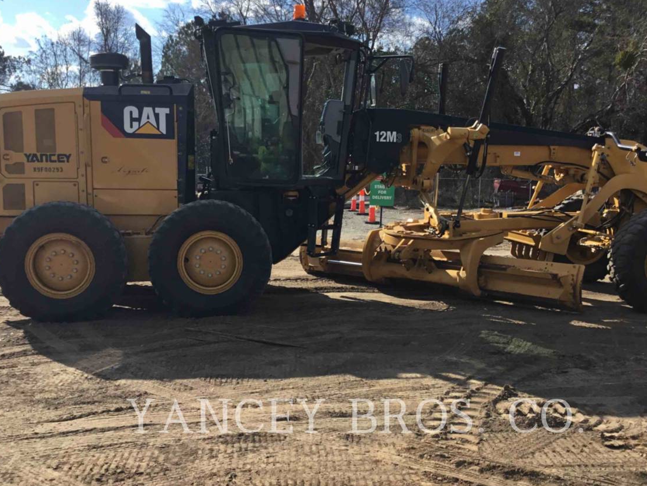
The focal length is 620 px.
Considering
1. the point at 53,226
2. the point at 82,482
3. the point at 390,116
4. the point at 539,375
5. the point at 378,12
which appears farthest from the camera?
the point at 378,12

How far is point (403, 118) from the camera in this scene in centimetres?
731

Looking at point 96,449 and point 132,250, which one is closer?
point 96,449

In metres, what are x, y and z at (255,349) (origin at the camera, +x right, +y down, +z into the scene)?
(-0.59, 0.93, 5.48)

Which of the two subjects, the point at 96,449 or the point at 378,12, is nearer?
the point at 96,449

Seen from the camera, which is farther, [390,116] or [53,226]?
[390,116]

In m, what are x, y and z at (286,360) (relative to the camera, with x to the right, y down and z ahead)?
(-0.31, 0.98, 5.18)

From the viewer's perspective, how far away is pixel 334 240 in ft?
26.7

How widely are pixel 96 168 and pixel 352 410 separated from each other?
13.3 ft

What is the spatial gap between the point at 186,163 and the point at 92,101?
3.71 ft

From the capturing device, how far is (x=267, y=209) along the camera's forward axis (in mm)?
7316

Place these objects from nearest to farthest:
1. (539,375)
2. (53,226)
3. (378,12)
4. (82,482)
(82,482) → (539,375) → (53,226) → (378,12)

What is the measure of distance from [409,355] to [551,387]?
4.03 feet

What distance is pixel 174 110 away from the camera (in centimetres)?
665

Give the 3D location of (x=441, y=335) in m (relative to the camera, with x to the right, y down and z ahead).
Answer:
(1.14, 0.89, 5.98)

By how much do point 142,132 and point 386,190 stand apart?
8388mm

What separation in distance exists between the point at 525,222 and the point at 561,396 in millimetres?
3407

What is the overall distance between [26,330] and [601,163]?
665 cm

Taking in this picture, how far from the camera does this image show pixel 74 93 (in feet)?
21.7

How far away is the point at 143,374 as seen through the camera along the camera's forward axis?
4886mm

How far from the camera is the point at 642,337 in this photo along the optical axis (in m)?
6.02

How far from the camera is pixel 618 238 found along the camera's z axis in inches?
274

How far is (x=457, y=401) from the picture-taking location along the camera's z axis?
14.3 feet
